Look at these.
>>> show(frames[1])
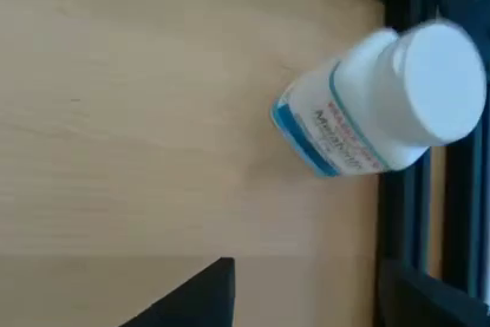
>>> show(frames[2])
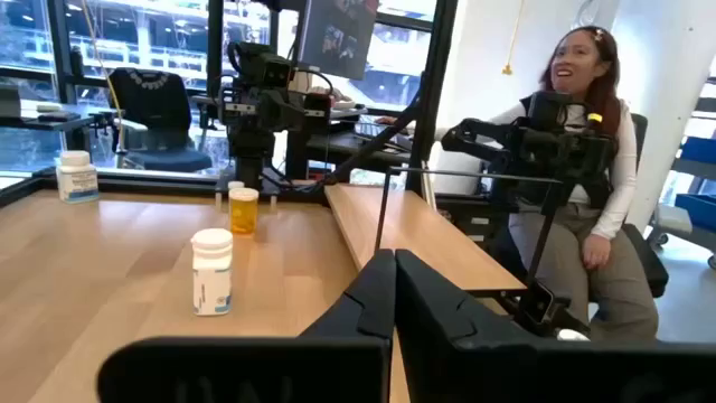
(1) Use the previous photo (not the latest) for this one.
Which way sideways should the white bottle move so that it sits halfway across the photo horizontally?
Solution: left
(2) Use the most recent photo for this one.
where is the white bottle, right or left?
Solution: left
